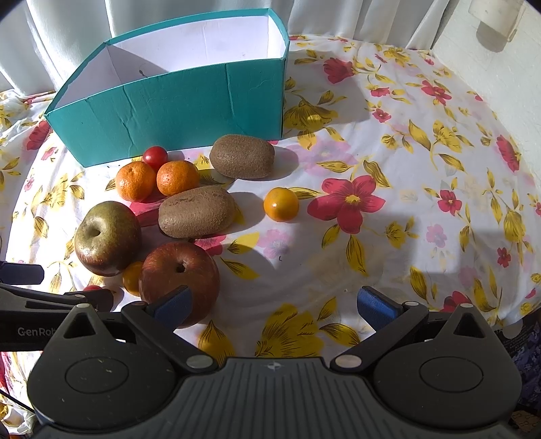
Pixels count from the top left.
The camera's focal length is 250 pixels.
The small orange fruit seen at (281, 204) less wide than 5.4 cm? Yes or no?
Answer:
Yes
Which is further into the scene, the cherry tomato seen at (155, 155) or the red apple seen at (179, 274)?
Answer:
The cherry tomato
Of the two, the table seen at (405, 168) and the greenish apple seen at (107, 232), which is closest to the camera?
Answer:
The greenish apple
What's the as-the-crow-flies distance from the teal box seen at (168, 108) to the red apple seen at (179, 274), in cm?
Answer:
16.6 cm
